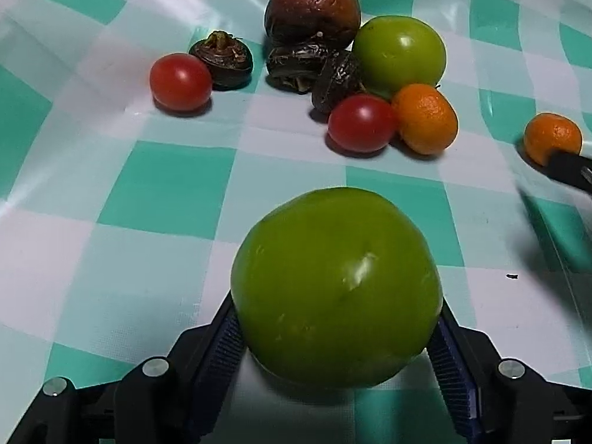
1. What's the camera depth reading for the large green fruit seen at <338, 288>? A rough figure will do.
Looks like 8 centimeters.
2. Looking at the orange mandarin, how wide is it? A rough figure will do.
It measures about 4 centimeters.
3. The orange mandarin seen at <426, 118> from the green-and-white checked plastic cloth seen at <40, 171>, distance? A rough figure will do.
The distance is about 20 centimeters.
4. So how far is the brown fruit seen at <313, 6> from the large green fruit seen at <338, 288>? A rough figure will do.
They're about 19 centimeters apart.
